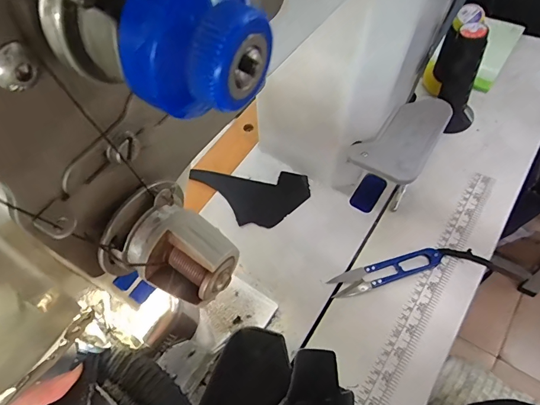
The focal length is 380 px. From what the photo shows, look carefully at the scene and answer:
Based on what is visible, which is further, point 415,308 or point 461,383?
point 461,383

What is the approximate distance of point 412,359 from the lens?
1.194 feet

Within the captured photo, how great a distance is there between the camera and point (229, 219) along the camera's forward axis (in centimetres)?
45.1

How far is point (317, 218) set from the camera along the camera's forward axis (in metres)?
0.46

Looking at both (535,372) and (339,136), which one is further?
(535,372)

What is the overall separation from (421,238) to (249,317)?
214mm

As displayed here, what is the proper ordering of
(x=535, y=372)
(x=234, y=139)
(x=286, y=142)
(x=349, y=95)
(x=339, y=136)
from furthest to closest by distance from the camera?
1. (x=535, y=372)
2. (x=234, y=139)
3. (x=286, y=142)
4. (x=339, y=136)
5. (x=349, y=95)

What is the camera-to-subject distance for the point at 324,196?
469mm

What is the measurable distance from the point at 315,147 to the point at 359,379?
23.9cm

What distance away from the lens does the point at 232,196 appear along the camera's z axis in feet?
1.52

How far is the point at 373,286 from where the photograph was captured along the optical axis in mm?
404

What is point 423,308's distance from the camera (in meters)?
0.39

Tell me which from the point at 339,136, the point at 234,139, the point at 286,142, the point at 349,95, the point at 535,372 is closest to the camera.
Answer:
the point at 349,95

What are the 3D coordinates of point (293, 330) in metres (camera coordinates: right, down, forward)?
(0.024, 0.130, 0.389)

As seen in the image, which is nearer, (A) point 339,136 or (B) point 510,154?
(A) point 339,136

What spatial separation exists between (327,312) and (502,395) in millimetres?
313

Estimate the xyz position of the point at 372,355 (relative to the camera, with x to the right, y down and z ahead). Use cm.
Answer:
(10.0, 14.8, 37.0)

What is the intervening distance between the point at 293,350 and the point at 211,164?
248 mm

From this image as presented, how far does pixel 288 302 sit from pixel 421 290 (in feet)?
0.46

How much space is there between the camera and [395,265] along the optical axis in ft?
1.36

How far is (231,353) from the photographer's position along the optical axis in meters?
0.32

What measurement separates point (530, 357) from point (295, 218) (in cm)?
153.9

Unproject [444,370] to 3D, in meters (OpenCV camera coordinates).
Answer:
(0.257, 0.247, 0.562)
